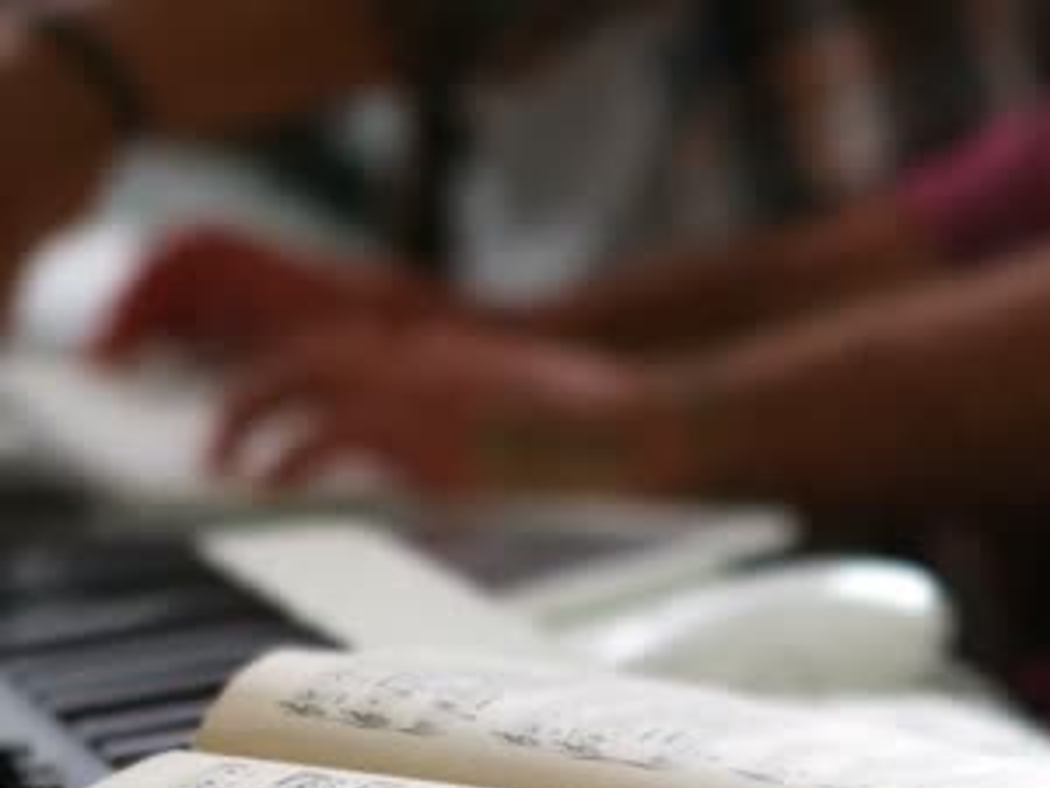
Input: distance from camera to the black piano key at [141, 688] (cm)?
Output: About 94.0 centimeters.
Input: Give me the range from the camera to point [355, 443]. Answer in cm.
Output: About 130.9 centimeters.
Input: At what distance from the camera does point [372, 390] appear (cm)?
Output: About 132.6 centimeters.
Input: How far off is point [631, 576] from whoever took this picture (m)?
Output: About 1.147 meters.
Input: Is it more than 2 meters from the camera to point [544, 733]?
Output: No.
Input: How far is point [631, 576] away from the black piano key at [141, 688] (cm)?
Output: About 25.4 centimeters.
